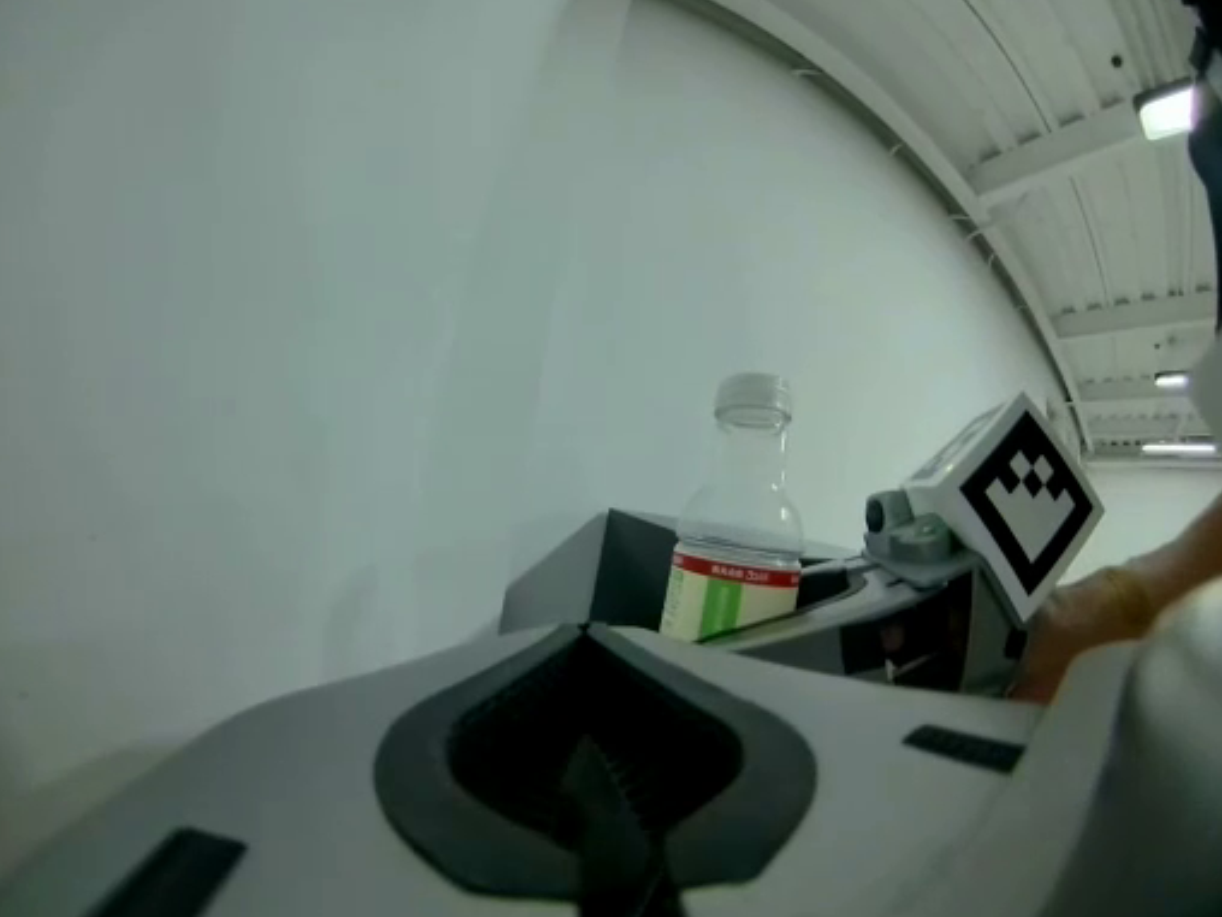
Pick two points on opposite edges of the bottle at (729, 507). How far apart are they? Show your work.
Actual span ≈ 5.2 cm
Edges: (691, 501), (796, 518)
Span in pixels = √((796 − 691)² + (518 − 501)²) = 106 px
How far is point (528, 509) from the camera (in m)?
0.627
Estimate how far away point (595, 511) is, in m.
0.660
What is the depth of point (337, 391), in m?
0.473
